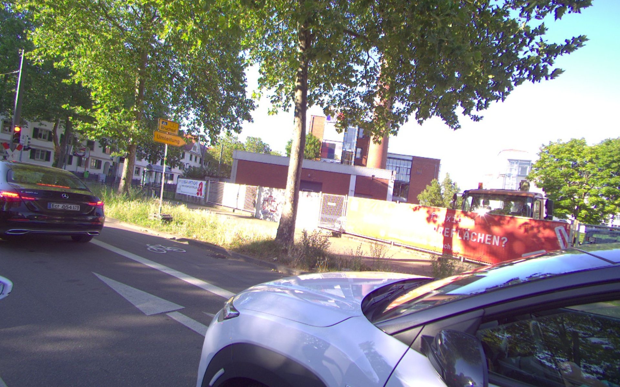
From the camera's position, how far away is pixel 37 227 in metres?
5.28

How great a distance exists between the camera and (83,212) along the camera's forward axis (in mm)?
5877

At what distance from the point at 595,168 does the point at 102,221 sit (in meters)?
29.7

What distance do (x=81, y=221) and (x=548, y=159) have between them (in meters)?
30.8

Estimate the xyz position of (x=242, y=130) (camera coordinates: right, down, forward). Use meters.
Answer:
(-4.00, -3.99, 18.47)

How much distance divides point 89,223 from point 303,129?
193 inches

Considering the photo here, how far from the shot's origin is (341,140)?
5428 centimetres

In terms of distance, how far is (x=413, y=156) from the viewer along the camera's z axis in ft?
205

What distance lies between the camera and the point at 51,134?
4864 cm

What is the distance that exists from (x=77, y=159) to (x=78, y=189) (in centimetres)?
5827

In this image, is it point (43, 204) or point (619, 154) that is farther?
point (619, 154)

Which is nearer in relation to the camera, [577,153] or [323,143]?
[577,153]

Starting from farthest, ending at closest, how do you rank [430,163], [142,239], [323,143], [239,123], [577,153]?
[430,163] > [323,143] > [577,153] > [239,123] > [142,239]

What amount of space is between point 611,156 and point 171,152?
5547 cm

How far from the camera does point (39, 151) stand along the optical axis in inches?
1878

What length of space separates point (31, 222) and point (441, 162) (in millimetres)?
67025

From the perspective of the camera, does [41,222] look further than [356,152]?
No

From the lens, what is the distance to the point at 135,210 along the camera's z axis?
1210 centimetres

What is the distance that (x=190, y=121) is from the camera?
19386mm

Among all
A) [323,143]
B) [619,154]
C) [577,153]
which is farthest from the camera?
[323,143]

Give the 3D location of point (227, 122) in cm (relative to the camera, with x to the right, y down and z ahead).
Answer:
(-548, -505, 2090)

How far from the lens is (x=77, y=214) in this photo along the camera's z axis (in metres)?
5.81

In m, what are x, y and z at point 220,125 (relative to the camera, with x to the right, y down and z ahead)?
(-5.55, -4.49, 19.48)
